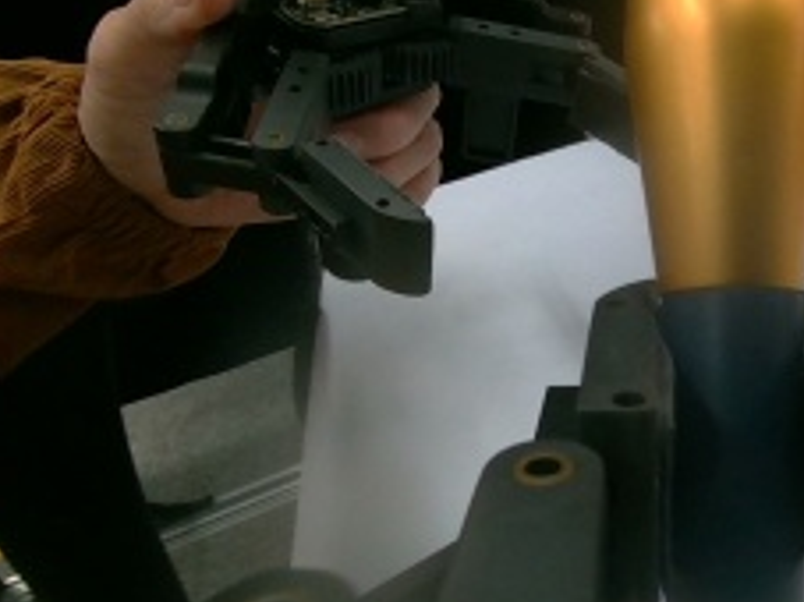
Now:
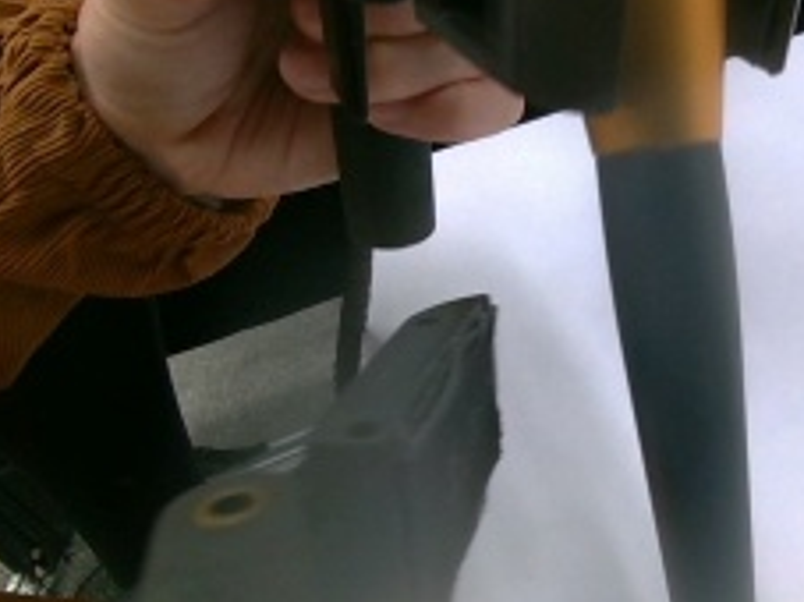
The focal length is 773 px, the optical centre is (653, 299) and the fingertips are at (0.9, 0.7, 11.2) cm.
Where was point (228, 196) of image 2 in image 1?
[196, 224]
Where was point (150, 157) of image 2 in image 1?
[135, 191]
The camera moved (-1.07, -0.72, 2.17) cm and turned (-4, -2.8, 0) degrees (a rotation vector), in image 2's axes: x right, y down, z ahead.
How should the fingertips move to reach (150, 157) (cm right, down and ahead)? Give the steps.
Match in image 1: (135, 191)
Lens distortion: too large to triangulate
Estimated depth ≈ 19.7 cm
Right of the camera ≈ -13.0 cm
Down from the camera ≈ -3.7 cm
From the fingertips = (right, down, depth) - fingertips = (-13.0, -3.7, 19.7) - (0.9, 0.7, 11.2) = (-13.9, -4.4, 8.5) cm
Between the fingers? no
